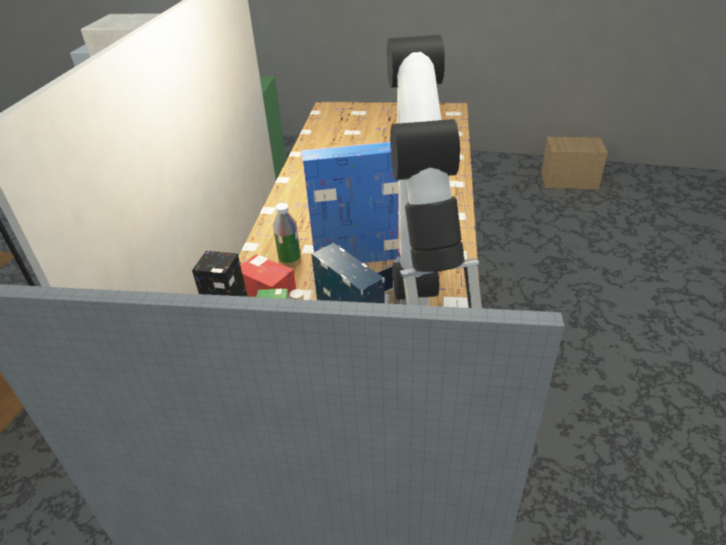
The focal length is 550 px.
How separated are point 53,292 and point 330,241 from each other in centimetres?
83.3

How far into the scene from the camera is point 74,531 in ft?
5.966

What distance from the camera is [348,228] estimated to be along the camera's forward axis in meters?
1.377

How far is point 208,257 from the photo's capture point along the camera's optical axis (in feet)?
3.769

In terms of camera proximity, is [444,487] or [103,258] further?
[103,258]

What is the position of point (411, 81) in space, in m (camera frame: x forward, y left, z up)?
(0.821, -0.072, 0.284)

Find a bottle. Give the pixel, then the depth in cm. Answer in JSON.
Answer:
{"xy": [286, 237], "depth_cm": 139.0}

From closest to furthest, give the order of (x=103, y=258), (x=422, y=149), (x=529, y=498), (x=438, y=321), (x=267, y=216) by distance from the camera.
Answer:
(x=438, y=321)
(x=422, y=149)
(x=103, y=258)
(x=267, y=216)
(x=529, y=498)

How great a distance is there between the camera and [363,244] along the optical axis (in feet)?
4.636

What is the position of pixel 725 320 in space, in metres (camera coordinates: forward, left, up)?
(2.466, -1.619, -0.213)

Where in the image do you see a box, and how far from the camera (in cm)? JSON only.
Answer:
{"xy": [266, 275], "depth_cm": 132.0}

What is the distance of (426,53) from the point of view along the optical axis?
868 millimetres

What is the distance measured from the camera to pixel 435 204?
741 mm

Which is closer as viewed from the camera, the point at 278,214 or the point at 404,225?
the point at 404,225

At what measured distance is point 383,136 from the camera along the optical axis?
206.3 cm

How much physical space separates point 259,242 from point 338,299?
0.483m

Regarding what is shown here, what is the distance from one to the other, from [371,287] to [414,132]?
406 mm

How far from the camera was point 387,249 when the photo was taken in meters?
1.432

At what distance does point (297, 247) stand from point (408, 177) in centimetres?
71.6
